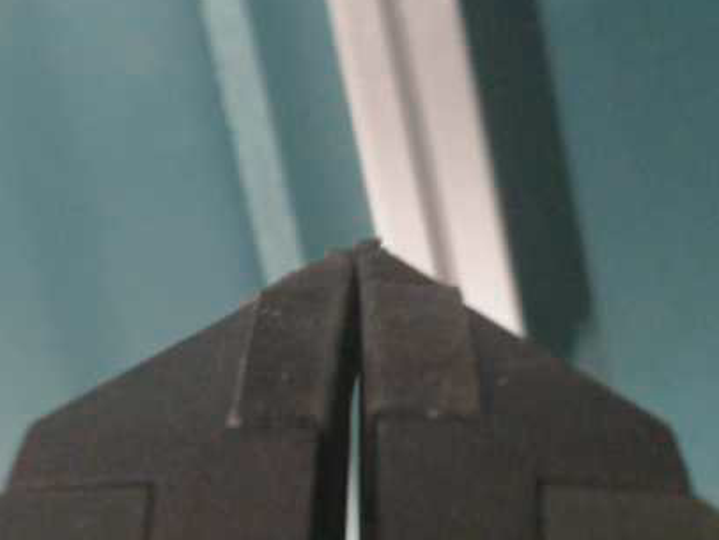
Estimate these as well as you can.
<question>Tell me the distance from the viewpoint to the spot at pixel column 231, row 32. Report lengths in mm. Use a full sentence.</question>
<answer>The spot at pixel column 231, row 32 sits 332 millimeters from the camera.</answer>
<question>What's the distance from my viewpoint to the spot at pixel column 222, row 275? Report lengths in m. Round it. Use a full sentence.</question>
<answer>The distance from the camera to the spot at pixel column 222, row 275 is 0.34 meters.</answer>
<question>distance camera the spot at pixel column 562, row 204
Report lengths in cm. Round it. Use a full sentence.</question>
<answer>Seen from the camera, the spot at pixel column 562, row 204 lies at a depth of 33 centimeters.</answer>
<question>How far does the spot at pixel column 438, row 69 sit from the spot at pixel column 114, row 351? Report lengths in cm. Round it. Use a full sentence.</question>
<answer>As the crow flies, the spot at pixel column 114, row 351 to the spot at pixel column 438, row 69 is 13 centimeters.</answer>
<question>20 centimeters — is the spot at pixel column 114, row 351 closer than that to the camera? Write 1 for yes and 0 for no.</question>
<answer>0</answer>
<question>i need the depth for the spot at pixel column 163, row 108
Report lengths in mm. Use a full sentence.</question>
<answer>Seen from the camera, the spot at pixel column 163, row 108 lies at a depth of 337 millimeters.</answer>
